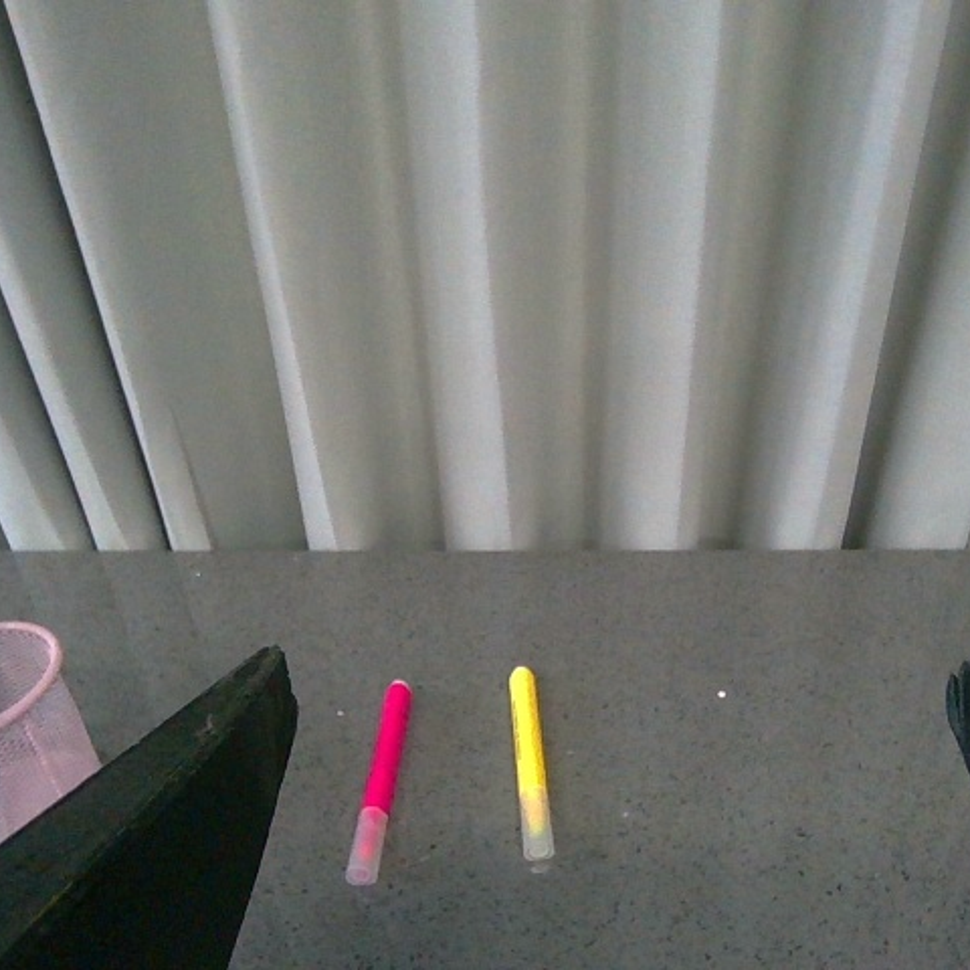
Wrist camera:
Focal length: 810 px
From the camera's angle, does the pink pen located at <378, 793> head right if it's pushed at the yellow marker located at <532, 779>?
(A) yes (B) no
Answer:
A
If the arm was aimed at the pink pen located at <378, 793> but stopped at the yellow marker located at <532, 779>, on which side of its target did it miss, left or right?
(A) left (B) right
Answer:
B
